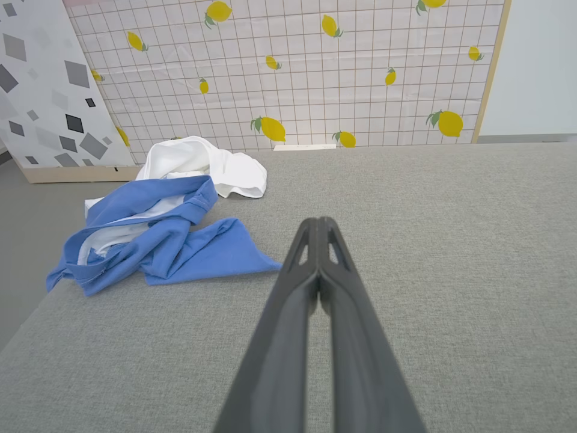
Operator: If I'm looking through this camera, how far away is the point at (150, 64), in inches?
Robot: 36 inches
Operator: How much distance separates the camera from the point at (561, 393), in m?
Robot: 0.18 metres
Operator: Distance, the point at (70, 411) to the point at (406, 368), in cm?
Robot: 25 centimetres
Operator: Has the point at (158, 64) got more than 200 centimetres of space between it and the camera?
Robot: no
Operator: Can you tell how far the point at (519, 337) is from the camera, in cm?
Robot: 21 centimetres
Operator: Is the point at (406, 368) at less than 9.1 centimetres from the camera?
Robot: no
